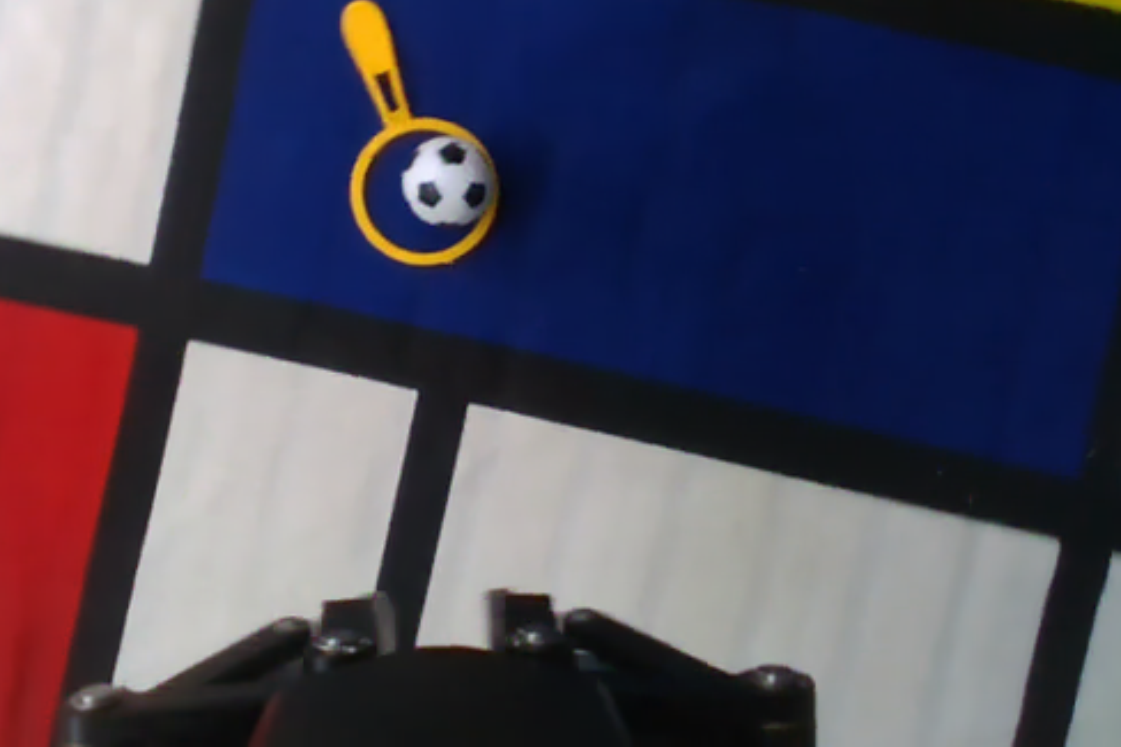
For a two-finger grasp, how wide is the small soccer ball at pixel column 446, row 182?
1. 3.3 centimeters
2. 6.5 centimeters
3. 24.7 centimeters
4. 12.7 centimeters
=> 1
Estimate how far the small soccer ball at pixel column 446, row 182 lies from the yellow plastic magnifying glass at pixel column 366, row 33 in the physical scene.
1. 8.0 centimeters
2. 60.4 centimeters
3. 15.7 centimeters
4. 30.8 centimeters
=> 1
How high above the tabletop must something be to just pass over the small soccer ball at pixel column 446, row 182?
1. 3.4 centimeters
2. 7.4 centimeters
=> 1
